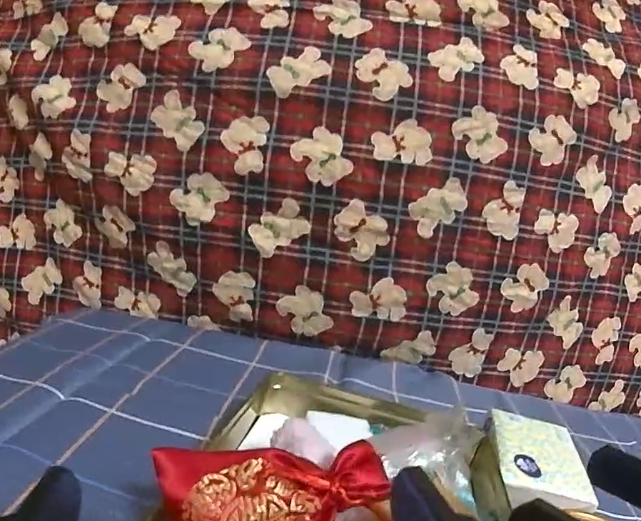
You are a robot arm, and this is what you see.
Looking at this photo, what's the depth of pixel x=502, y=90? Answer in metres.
0.520 m
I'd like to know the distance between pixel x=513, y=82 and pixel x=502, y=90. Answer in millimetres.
24 mm
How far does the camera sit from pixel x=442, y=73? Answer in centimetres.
52.3 cm
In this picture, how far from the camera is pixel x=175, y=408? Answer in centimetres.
36.4 cm
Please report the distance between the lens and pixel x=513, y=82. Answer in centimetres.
52.0 cm
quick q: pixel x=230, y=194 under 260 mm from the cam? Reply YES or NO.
NO
